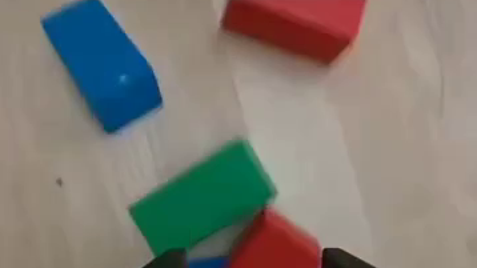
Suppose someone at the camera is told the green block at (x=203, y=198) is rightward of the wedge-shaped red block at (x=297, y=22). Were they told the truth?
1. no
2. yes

1

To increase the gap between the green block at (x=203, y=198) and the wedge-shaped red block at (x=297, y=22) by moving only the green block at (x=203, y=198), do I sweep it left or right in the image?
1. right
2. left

2

